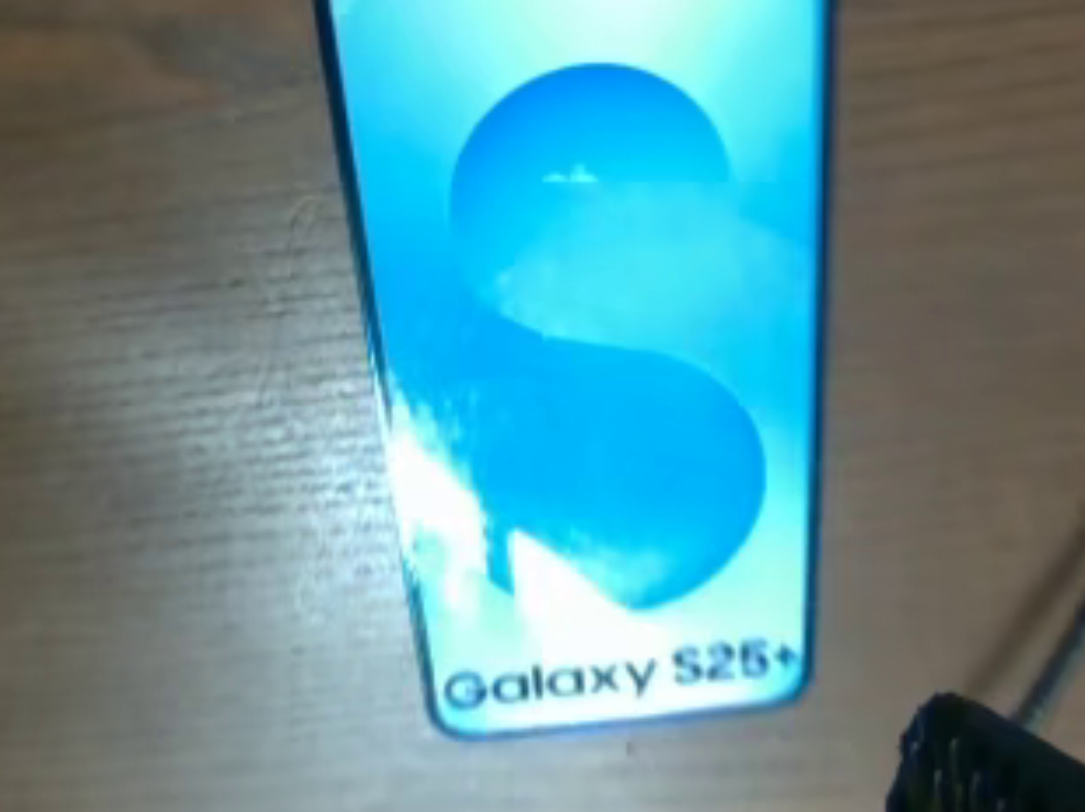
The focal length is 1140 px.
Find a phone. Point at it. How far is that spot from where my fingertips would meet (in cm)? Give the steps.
Where the fingertips would meet: pixel (399, 767), depth ≈ 9.5 cm
Phone: pixel (568, 15), depth ≈ 16.8 cm
Forward = object depth - fingertip depth = 16.8 - 9.5 = 7.3 cm
Right of the fingertips ≈ 2.4 cm
Down from the fingertips ≈ -8.5 cm
Straight-line distance = sqrt(forward^2 + right^2 + down^2) = sqrt(7.3^2 + 2.4^2 + (-8.5)^2) = 11.5 cm
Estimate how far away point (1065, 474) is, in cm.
21.5
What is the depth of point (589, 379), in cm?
19.3
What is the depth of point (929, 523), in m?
0.218
